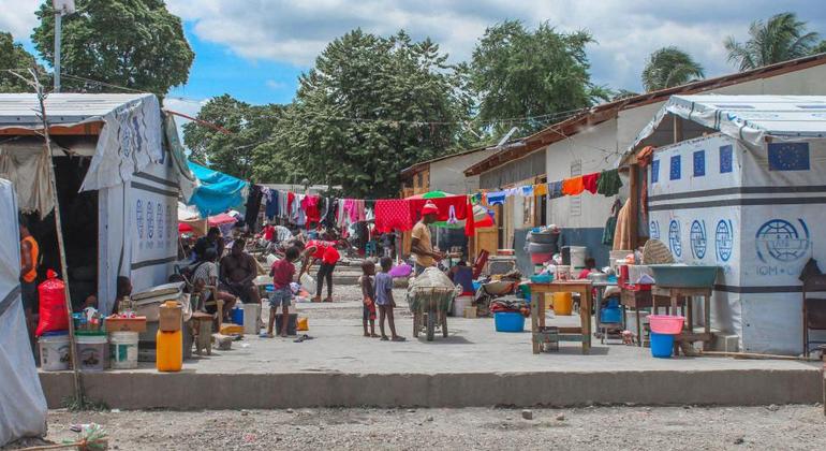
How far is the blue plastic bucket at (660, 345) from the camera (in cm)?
1009.4
